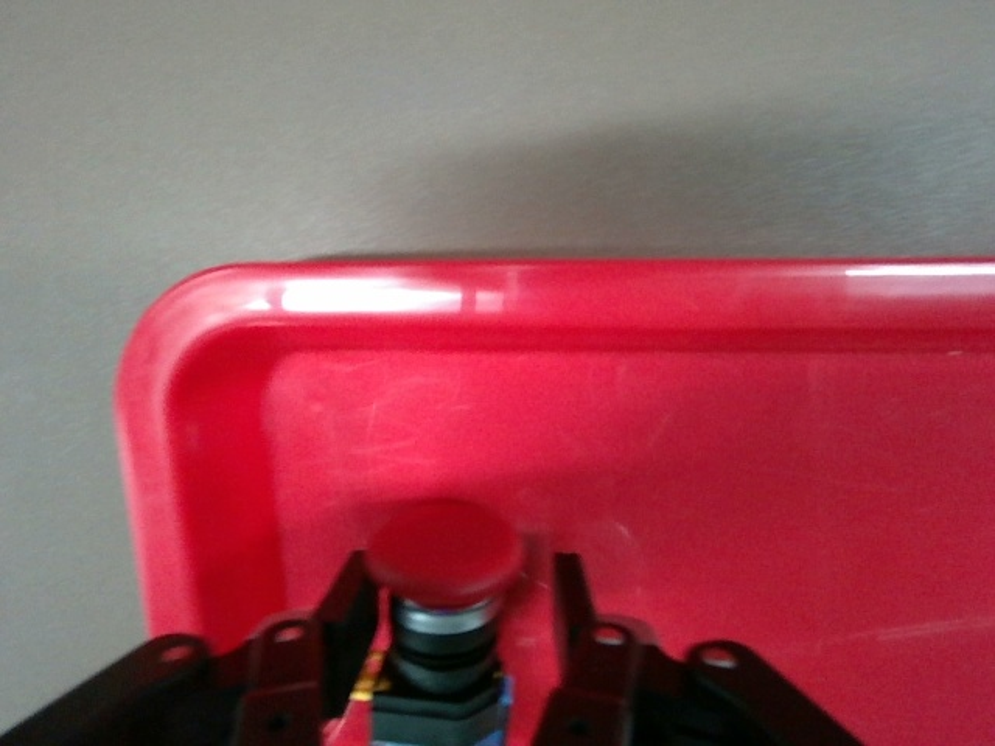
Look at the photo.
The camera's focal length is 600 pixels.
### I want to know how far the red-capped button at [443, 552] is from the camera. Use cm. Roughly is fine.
14

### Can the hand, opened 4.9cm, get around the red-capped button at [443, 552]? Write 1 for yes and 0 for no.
1

